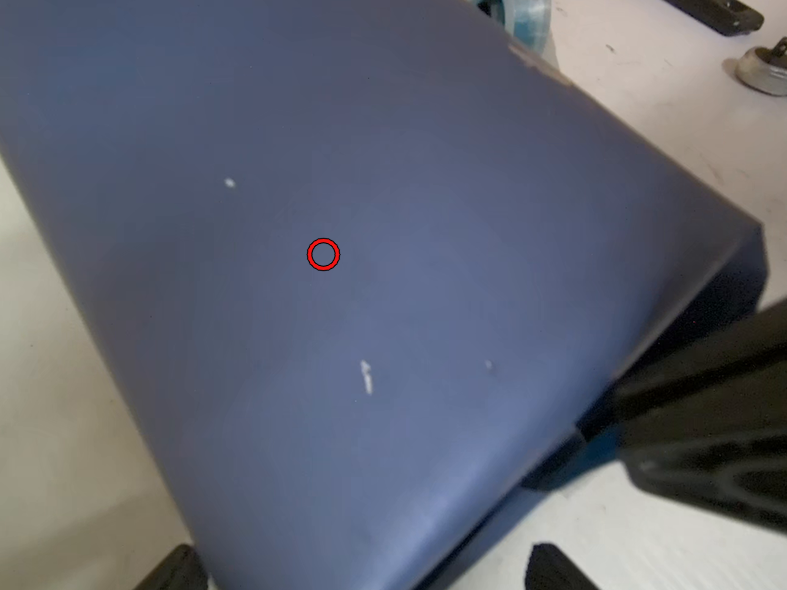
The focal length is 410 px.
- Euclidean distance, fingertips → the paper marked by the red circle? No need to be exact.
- approx. 0.07 m
